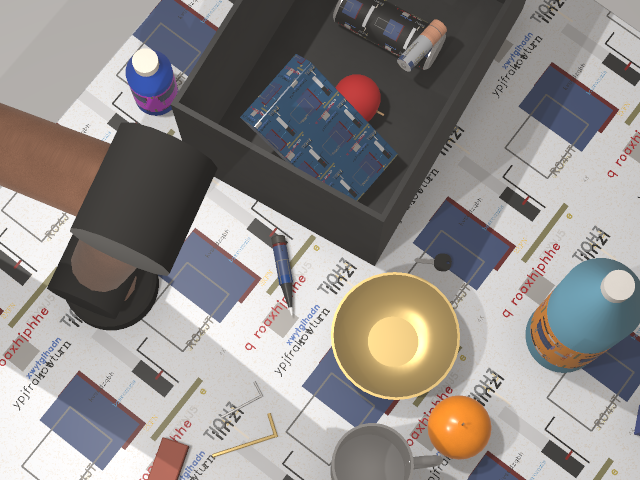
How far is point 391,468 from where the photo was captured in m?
1.574

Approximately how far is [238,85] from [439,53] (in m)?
0.254

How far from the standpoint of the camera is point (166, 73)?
159.2 centimetres

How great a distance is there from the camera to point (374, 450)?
62.17 inches

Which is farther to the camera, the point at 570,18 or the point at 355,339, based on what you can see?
the point at 570,18

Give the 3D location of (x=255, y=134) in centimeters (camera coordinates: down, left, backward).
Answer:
(-12.9, 7.9, -166.7)

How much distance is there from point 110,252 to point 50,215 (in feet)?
1.968

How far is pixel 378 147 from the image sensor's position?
160.4 cm

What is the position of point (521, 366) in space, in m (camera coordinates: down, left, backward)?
(0.149, -0.238, -1.606)

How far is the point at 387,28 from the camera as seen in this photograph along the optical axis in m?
1.646

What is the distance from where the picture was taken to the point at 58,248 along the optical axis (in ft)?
5.369

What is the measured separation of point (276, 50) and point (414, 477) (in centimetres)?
54.9

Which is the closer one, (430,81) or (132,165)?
(132,165)

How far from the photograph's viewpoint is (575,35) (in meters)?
1.701

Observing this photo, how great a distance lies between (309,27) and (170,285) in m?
0.368

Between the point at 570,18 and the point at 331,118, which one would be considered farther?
the point at 570,18

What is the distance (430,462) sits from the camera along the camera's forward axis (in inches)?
58.55

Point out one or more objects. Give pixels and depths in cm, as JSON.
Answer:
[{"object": "can", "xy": [385, 26], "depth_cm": 164.6}]
